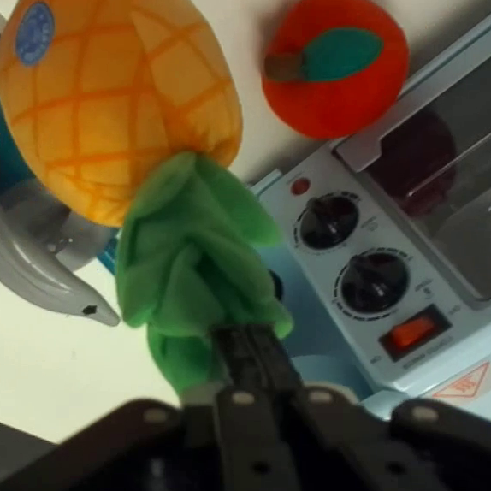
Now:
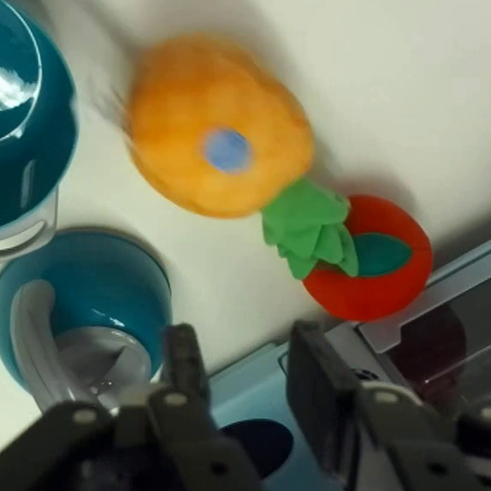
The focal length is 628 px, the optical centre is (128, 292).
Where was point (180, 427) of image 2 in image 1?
on the gripper
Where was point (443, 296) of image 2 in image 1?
[427, 96]
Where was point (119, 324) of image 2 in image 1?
hidden
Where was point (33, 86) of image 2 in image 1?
out of view
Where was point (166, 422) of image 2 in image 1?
on the gripper
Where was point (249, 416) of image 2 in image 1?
hidden
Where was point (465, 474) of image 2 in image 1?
on the gripper
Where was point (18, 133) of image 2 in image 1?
out of view
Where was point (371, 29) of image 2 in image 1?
out of view
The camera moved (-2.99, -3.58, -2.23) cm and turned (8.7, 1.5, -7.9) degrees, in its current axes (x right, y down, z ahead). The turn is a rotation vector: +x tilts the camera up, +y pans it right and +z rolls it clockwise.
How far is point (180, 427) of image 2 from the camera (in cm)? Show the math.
In image 1: it moves with the camera, so can't triangulate
Depth ~ 11.8 cm
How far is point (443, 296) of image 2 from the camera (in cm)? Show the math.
In image 1: (427, 96)
Lens distortion: small
Corrected for the turn = (427, 96) rotated by (-8.7, -1.5, 7.9) degrees = (415, 238)
Disparity in y = 238 - 296 = -58 px
Pixels from centre = 238 - 292 = -54 px
Depth = (focal length * move down - pixels from centre * move ahead) / disparity = (628 * (-3.58) - (-54) * (-2.23)) / (-58) = (-2248.24 - 120.42) / (-58) = -2368.66 / (-58) = 40.8 cm
